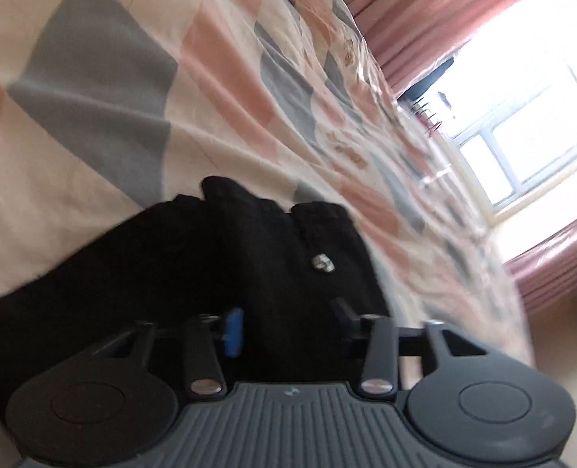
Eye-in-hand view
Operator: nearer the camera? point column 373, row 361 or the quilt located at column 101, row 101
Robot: Point column 373, row 361 is closer to the camera.
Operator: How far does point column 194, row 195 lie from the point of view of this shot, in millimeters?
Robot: 189mm.
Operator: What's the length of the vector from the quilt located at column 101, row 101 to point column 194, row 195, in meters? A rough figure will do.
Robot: roughly 0.10m
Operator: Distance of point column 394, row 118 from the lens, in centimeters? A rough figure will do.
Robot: Approximately 74cm.
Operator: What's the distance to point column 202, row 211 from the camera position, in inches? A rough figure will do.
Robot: I'd say 6in.
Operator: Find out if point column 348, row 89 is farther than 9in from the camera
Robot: yes
